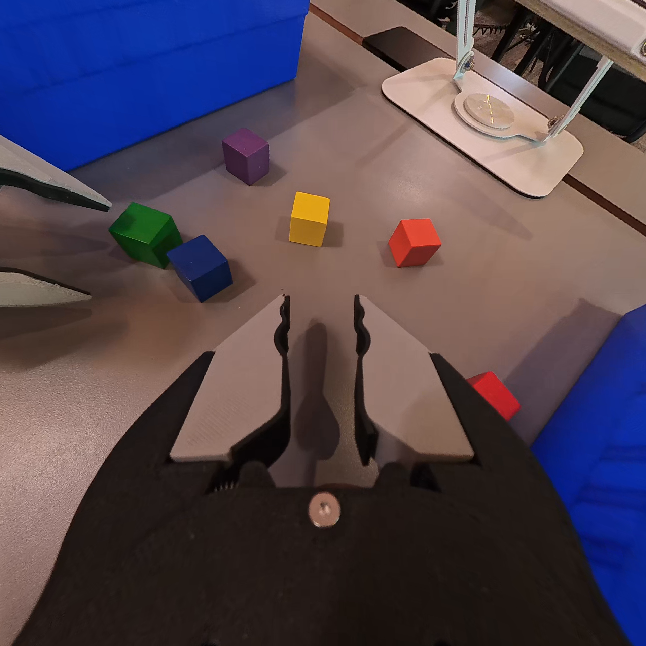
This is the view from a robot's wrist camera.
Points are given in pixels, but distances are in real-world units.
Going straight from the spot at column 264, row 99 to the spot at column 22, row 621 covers 387 millimetres.
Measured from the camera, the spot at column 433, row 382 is 82 millimetres away.
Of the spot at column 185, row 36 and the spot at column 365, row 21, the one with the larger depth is the spot at column 365, row 21.
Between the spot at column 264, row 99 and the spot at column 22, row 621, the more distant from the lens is the spot at column 264, row 99.
